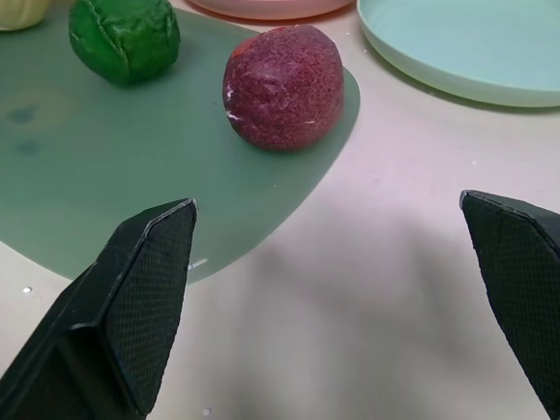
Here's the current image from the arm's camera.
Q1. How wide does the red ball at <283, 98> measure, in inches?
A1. Probably around 2.2 inches.

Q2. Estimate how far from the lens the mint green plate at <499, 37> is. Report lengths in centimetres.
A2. The mint green plate at <499, 37> sits about 27.2 centimetres away.

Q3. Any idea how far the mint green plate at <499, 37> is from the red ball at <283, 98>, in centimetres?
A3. Approximately 19.7 centimetres.

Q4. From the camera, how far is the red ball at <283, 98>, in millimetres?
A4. I'd say 168 millimetres.

